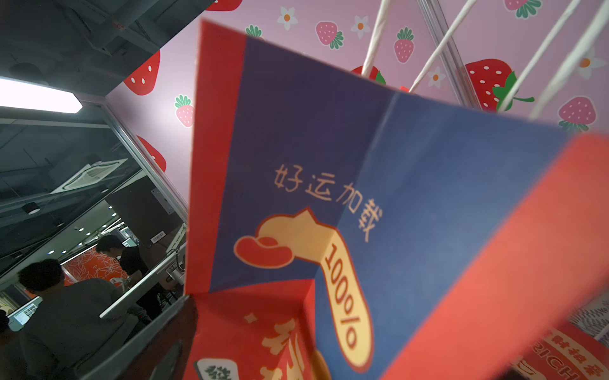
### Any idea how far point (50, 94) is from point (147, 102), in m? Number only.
0.219

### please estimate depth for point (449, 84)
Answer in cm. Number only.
72.1

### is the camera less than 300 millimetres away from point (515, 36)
No

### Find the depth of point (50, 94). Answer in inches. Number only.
20.3

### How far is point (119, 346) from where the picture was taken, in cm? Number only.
71.5

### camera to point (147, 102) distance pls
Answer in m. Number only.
0.702

